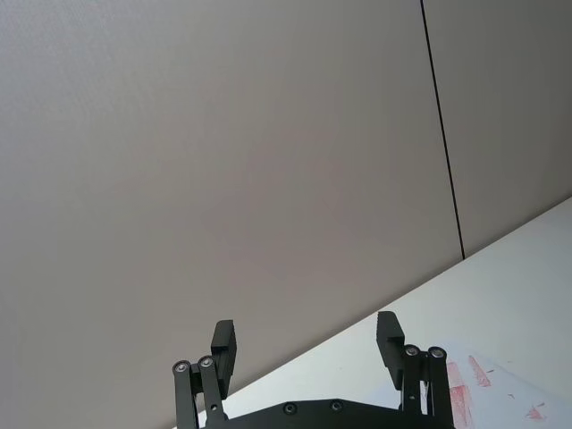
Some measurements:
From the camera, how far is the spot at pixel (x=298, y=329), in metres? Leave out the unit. 0.433
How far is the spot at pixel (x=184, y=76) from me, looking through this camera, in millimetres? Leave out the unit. 342
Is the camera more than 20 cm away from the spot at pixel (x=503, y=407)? yes
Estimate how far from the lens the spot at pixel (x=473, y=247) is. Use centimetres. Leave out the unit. 52.6
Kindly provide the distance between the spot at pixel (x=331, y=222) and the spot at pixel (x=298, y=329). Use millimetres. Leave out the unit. 138
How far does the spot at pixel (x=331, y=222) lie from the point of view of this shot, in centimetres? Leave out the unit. 42.8
